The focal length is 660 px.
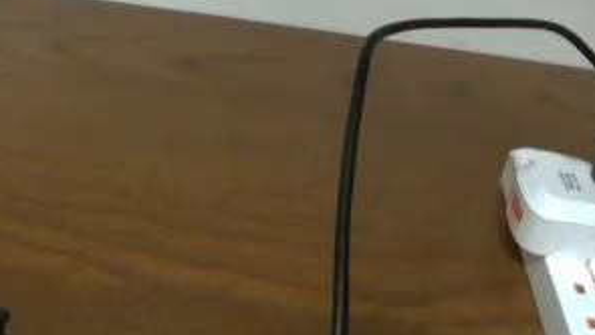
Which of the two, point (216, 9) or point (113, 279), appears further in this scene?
point (216, 9)

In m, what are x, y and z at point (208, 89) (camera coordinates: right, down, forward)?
(-0.066, -0.059, 0.492)

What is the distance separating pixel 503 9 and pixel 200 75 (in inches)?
11.30

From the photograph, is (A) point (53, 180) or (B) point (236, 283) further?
(A) point (53, 180)

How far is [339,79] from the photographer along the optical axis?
0.527 meters

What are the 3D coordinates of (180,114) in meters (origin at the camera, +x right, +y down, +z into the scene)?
(-0.082, -0.038, 0.461)

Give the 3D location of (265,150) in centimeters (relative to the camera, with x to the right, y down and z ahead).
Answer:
(-2.1, -1.2, 43.5)

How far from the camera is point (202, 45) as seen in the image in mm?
553

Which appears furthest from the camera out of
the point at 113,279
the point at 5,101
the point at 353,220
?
the point at 5,101

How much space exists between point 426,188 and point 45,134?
0.247m

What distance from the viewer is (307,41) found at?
0.580m

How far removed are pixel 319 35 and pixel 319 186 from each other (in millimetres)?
231

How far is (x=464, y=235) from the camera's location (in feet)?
1.248

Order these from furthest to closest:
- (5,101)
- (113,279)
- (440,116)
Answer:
(440,116)
(5,101)
(113,279)

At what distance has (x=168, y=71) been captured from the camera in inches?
20.09

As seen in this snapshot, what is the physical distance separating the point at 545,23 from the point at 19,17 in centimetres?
47.2

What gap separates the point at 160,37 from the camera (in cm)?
56.1

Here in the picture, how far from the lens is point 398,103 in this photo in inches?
19.68

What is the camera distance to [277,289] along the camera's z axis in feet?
1.096

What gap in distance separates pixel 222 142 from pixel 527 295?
0.211 metres

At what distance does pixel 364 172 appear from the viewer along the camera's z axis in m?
0.423

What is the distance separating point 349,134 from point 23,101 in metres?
0.228

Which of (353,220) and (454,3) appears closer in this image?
(353,220)
